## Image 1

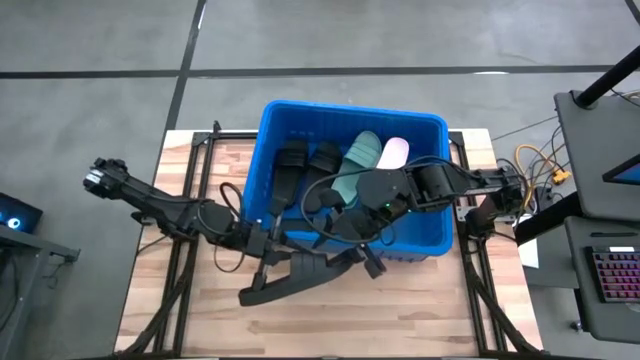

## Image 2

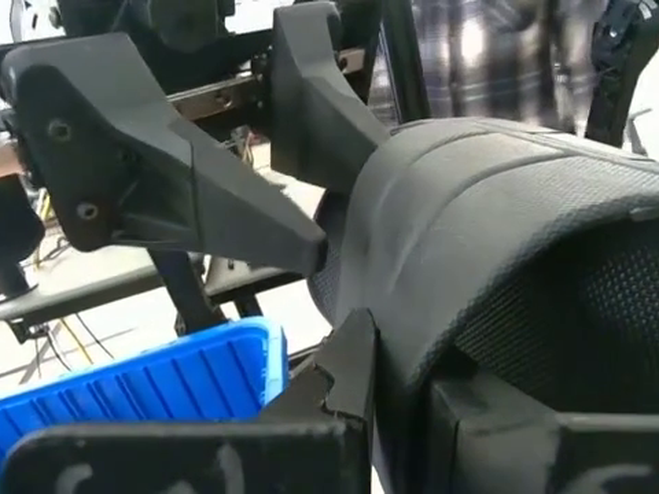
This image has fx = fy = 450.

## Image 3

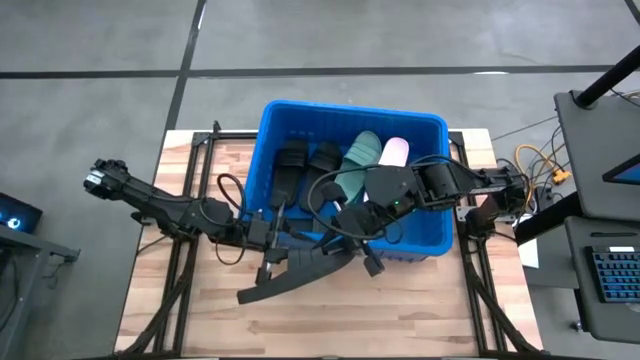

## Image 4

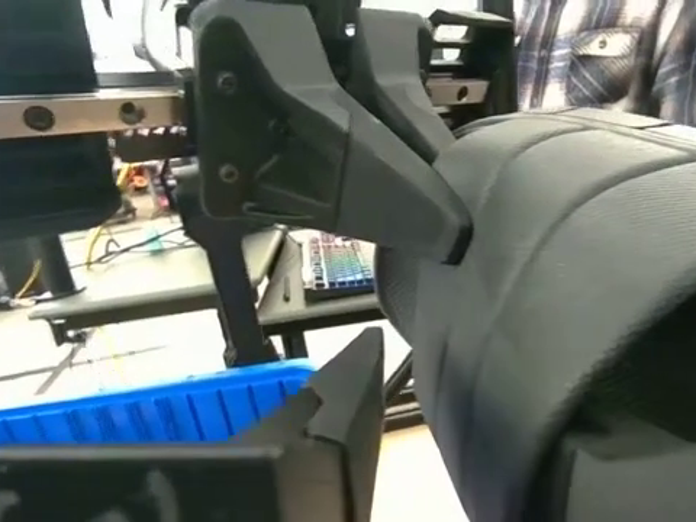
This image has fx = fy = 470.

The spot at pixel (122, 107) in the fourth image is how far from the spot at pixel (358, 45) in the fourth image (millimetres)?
65 millimetres

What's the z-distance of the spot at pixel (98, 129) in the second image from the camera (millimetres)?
116 millimetres

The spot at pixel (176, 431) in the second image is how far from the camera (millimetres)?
35 millimetres

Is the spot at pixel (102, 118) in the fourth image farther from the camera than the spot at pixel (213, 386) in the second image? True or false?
false

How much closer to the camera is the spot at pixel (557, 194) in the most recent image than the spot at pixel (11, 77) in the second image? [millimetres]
21 millimetres

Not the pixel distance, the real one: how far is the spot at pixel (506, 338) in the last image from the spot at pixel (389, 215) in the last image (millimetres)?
45 millimetres

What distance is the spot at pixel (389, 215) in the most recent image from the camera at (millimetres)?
115 millimetres

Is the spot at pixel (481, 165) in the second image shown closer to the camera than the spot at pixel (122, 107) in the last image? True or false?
true

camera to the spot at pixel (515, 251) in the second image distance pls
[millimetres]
69 millimetres

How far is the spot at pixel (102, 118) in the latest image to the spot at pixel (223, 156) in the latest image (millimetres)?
29 millimetres

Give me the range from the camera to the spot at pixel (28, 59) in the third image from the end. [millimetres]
106 millimetres

